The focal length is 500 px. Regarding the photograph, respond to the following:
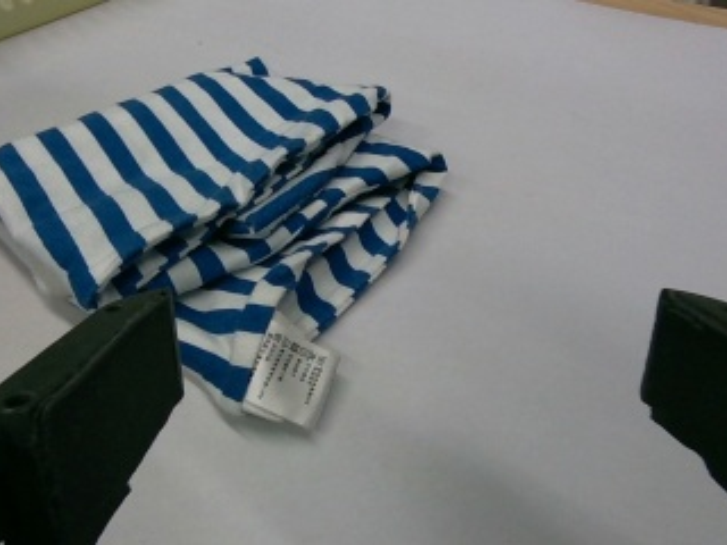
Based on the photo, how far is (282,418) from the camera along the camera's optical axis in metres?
0.143

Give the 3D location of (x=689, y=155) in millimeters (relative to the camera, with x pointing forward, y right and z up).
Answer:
(224, 149, 54)

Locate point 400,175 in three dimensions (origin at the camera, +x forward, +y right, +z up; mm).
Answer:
(203, 15, 40)

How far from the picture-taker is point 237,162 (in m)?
0.205

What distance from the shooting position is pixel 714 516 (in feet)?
0.406

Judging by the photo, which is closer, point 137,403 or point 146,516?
point 137,403

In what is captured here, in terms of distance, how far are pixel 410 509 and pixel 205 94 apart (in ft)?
0.649

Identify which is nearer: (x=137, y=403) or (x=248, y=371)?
(x=137, y=403)

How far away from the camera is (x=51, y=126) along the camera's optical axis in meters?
0.276

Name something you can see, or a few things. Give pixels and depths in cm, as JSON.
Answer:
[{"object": "papery-looking label", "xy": [291, 382], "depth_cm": 14.7}]

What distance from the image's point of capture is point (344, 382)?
156 millimetres

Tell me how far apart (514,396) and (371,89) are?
14.1 centimetres

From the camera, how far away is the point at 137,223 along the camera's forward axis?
170mm

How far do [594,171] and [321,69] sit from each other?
0.566 feet

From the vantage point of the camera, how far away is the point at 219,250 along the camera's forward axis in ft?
0.583

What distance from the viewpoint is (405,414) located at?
148 mm

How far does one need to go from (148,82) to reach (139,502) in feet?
0.850

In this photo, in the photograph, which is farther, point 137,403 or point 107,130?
point 107,130
